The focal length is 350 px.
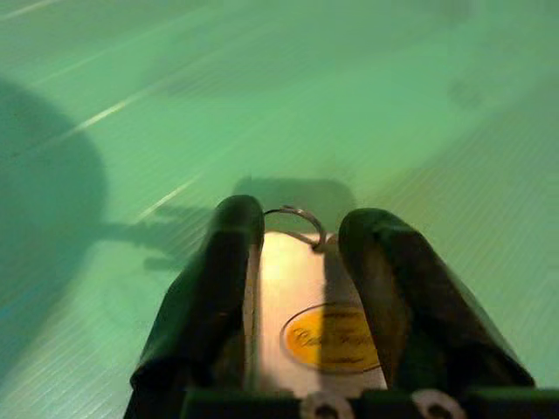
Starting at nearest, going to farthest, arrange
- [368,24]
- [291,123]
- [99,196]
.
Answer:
[99,196] < [291,123] < [368,24]

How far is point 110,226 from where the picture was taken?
0.421ft

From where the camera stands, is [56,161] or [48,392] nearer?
[48,392]

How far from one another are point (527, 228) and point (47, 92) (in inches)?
8.50

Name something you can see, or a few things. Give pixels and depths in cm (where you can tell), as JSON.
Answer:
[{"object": "small wire ring", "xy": [299, 218]}, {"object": "white key tag", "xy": [306, 300], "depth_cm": 10.9}]

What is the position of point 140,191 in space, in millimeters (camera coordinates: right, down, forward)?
(-54, -5, 136)

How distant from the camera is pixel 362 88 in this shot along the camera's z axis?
6.91 inches

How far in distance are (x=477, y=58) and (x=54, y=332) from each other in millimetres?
233

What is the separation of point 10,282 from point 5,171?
1.82 inches

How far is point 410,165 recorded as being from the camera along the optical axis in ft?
0.513

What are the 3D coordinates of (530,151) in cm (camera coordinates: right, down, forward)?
(12.1, -2.6, 16.9)

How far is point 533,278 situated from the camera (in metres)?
0.138

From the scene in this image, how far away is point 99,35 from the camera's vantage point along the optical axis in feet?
0.573

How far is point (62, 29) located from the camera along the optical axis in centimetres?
17.4

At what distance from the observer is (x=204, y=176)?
0.143 m

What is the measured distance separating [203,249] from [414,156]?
0.117 meters

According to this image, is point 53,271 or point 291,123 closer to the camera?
point 53,271

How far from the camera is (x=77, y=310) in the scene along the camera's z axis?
0.373 feet
